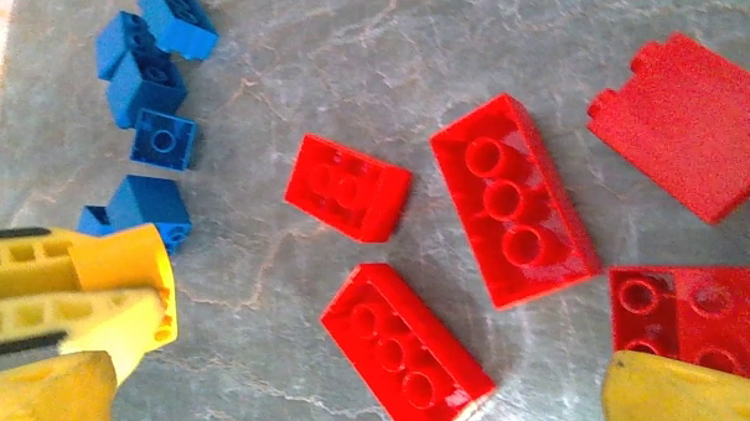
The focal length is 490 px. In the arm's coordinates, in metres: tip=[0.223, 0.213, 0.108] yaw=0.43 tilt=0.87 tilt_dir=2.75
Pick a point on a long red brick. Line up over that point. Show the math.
Long red brick: pixel (409, 355)
Going straight down, the gripper lands at: (536, 324)
Offset right in the picture ≈ -0.039 m
Offset up in the picture ≈ -0.012 m
Picture right, in the arm's axes = (cos(yaw), sin(yaw)) = (cos(0.43), sin(0.43)) = (0.909, 0.417)
Picture up, in the arm's axes = (-sin(yaw), cos(yaw)) = (-0.417, 0.909)
Move = offset right * picture right + offset up * picture up = -0.039 * (0.909, 0.417) + (-0.012) * (-0.417, 0.909) = (-0.030, -0.027) m
Target = tip + move = (0.223, 0.213) + (-0.030, -0.027) = (0.193, 0.186) m
Length of the move = sqrt((-0.030)^2 + (-0.027)^2) = 0.040 m
Lined up before the move (within 0.02 m)? 0.040 >= 0.02, so no
